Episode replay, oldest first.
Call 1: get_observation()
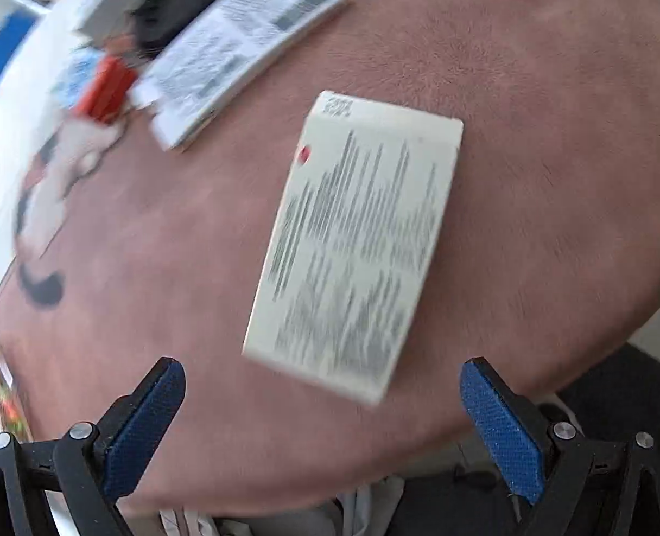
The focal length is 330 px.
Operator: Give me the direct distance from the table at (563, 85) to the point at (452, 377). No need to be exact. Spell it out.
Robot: sixteen centimetres
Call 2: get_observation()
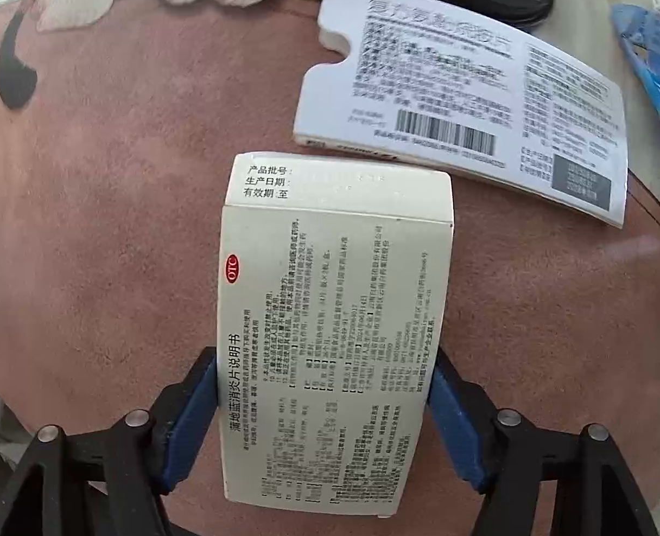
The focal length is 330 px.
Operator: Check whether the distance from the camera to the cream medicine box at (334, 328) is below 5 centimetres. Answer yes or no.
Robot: no
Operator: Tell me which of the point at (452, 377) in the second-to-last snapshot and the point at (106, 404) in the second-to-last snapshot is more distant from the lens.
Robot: the point at (106, 404) in the second-to-last snapshot
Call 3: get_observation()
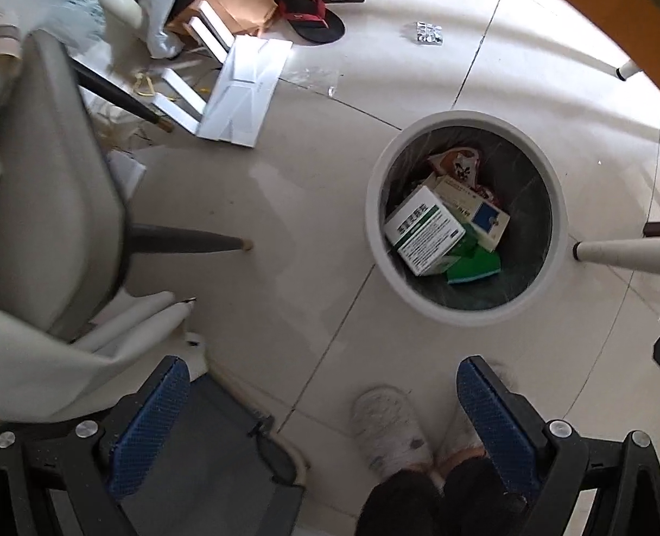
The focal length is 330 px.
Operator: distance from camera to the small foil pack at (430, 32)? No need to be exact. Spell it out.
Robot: fifty-eight centimetres
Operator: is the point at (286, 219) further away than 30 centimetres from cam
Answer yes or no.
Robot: yes
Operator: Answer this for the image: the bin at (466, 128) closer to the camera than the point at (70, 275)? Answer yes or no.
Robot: no
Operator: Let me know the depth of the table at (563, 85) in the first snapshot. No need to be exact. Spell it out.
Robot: twelve centimetres
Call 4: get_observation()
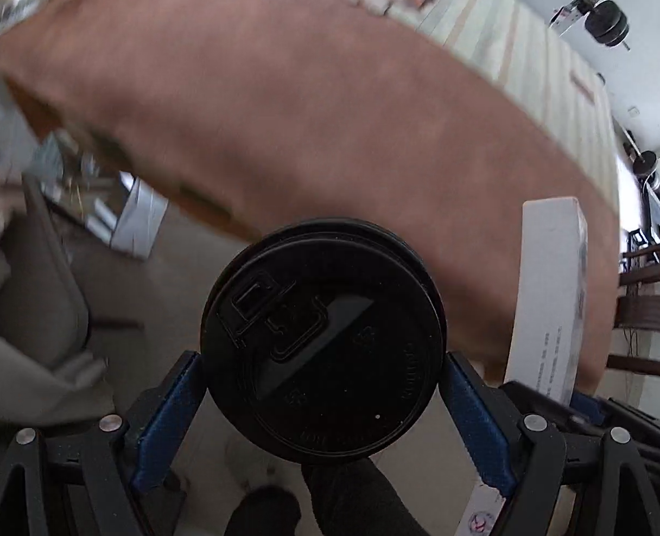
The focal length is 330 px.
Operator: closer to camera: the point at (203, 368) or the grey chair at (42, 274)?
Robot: the point at (203, 368)
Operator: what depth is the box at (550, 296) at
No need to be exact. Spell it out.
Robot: fourteen centimetres
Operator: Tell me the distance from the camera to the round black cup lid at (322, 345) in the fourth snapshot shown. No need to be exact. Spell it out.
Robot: eleven centimetres
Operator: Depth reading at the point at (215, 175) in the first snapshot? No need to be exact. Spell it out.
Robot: sixteen centimetres
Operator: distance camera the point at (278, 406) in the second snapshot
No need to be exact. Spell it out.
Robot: ten centimetres
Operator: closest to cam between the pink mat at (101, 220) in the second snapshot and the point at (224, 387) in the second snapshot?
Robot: the point at (224, 387) in the second snapshot
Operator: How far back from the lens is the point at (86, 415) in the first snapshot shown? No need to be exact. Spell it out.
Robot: twenty centimetres
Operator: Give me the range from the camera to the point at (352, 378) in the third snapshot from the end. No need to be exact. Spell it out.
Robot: ten centimetres
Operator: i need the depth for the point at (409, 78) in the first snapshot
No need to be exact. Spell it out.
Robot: fourteen centimetres
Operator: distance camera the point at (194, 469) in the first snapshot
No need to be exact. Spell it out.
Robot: eighteen centimetres
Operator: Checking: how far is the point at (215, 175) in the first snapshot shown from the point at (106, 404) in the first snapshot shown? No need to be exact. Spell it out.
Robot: nineteen centimetres
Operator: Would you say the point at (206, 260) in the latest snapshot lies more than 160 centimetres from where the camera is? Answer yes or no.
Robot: no
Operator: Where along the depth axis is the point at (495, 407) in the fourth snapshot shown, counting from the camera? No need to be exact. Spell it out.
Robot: eight centimetres
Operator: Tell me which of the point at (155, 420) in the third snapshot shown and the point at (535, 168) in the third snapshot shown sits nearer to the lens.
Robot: the point at (155, 420) in the third snapshot shown
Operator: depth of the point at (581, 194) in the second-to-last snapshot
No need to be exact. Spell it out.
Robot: fifty-eight centimetres
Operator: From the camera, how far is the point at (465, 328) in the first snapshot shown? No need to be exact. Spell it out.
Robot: fourteen centimetres
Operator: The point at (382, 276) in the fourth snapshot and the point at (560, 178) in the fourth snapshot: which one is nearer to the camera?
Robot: the point at (382, 276) in the fourth snapshot
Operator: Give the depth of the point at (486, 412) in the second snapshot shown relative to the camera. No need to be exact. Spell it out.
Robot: eight centimetres
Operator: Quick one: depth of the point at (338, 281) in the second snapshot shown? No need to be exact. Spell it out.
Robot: ten centimetres
